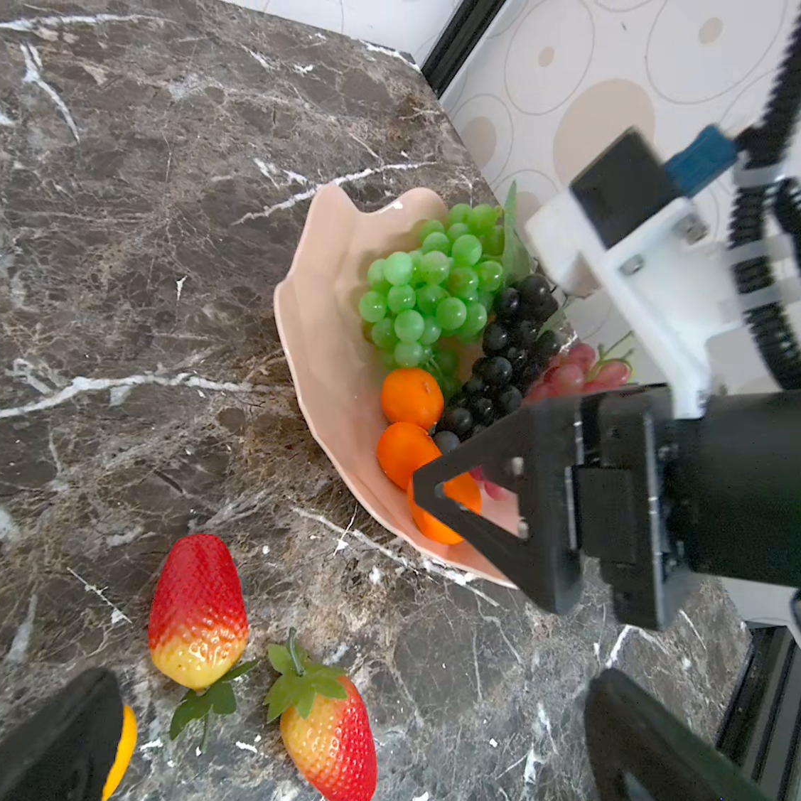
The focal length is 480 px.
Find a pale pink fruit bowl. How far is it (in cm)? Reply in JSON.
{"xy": [345, 238], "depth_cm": 30.8}
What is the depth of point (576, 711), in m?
0.317
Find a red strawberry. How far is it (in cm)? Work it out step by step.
Location: (198, 620)
Edge pixels: (153, 600), (248, 624)
Apparent size = √((248 − 153)² + (624 − 600)²) = 98 px
True size ≈ 4.0 cm
Distance = focal length × true size / apparent size = 480 × 4.0 / 98 = 19.6 cm
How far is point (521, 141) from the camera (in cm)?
58.2
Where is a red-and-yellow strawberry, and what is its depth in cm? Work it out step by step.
Location: (312, 697)
Edge pixels: (285, 746), (361, 700)
Apparent size = √((361 − 285)² + (746 − 700)²) = 89 px
True size ≈ 3.7 cm
Distance = focal length × true size / apparent size = 480 × 3.7 / 89 = 20.0 cm
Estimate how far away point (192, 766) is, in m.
0.200
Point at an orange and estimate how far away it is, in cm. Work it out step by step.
Location: (411, 395)
Edge pixels: (383, 389), (443, 405)
Apparent size = √((443 − 383)² + (405 − 389)²) = 62 px
True size ≈ 4.0 cm
Distance = focal length × true size / apparent size = 480 × 4.0 / 62 = 31.0 cm
